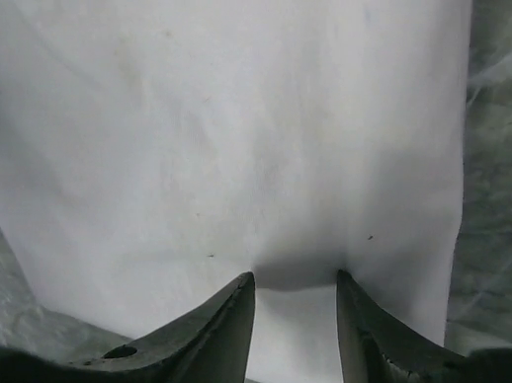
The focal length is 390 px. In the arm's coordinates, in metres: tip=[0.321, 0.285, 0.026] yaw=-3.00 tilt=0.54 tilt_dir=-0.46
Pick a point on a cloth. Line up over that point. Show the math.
Cloth: at (180, 145)
Spot straight below the gripper: (294, 283)
Gap right in the image ~ -0.047 m
Gap up in the image ~ 0.047 m
Image right, in the arm's axes = (cos(yaw), sin(yaw)) = (cos(-3.00), sin(-3.00)) = (-0.990, -0.141)
Image up, in the arm's axes = (-sin(yaw), cos(yaw)) = (0.141, -0.990)
Move = gap right * image right + gap up * image up = -0.047 * (-0.990, -0.141) + 0.047 * (0.141, -0.990) = (0.053, -0.040) m
New position = tip + move = (0.321, 0.285) + (0.053, -0.040) = (0.374, 0.245) m
Length of the move = sqrt(0.053**2 + (-0.040)**2) = 0.066 m
Lined up already (within 0.02 m)? 0.066 >= 0.02, so no
